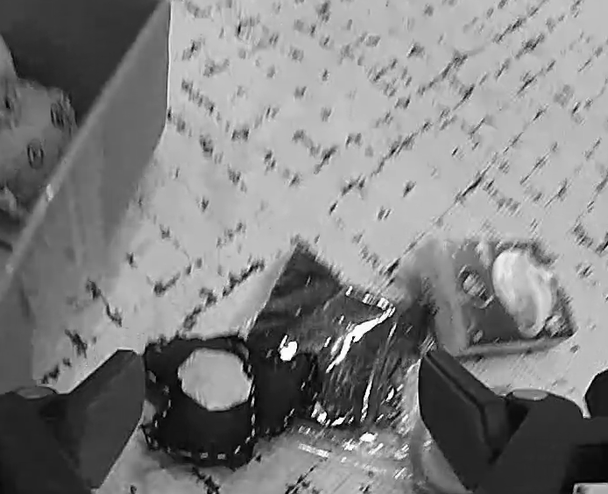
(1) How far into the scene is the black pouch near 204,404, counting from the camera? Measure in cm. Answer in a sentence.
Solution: It's about 22.3 centimeters away.
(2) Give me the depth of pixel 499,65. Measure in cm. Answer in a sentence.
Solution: It's 39.5 centimeters away.
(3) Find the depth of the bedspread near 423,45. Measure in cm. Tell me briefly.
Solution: Estimated at 38.0 centimeters.
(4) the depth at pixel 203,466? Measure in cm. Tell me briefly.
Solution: 22.9 centimeters.
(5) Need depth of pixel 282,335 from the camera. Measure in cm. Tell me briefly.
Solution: Approximately 25.5 centimeters.
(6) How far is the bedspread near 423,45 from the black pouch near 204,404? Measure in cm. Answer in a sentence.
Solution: That's roughly 26.0 centimeters.
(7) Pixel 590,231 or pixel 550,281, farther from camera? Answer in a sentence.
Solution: Pixel 590,231 is farther.
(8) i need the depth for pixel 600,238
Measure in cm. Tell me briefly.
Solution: Looks like 34.3 centimeters.
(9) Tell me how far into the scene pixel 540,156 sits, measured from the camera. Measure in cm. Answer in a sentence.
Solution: Pixel 540,156 sits about 36.2 centimeters away.
